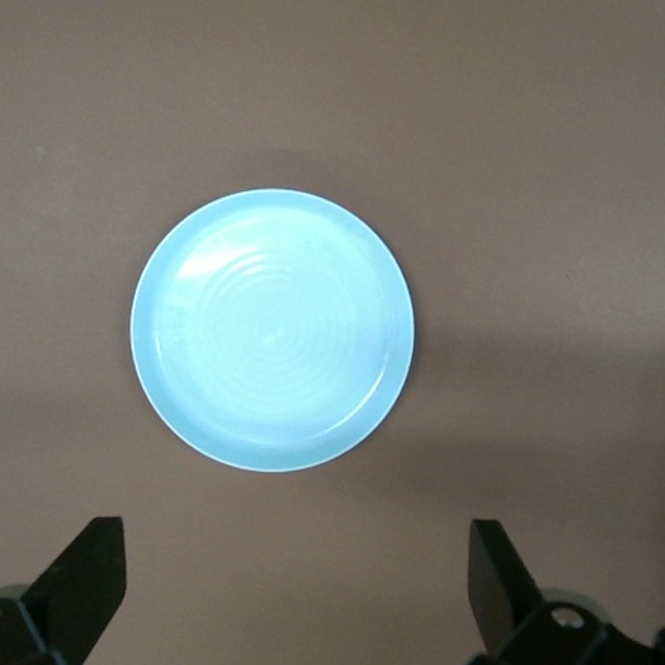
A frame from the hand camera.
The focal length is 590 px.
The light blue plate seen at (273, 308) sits 0.25 m from the gripper's fingertips.
